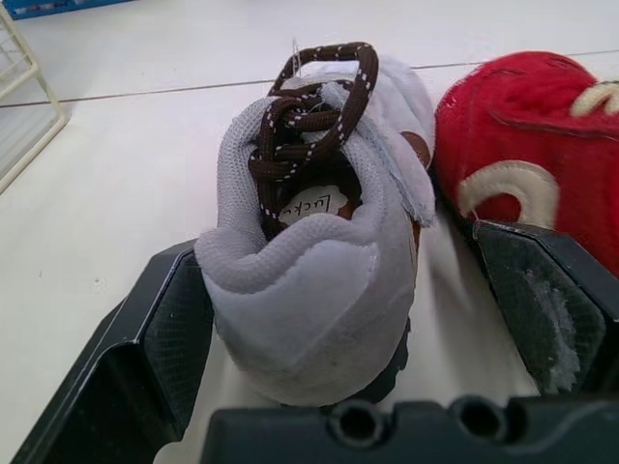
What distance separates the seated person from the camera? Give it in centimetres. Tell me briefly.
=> I can't spot any seated person.
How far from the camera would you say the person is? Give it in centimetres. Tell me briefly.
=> There isn't a person in this view.
Between the small red shoe at [527, 145] and point [396, 274], how far is it? Give it in centimetres. Tell me briefly.
=> Close to 6.2 centimetres.
From the camera, how far is point [221, 391]? Give it in centimetres. Tell me briefly.
=> Its depth is about 10.3 centimetres.
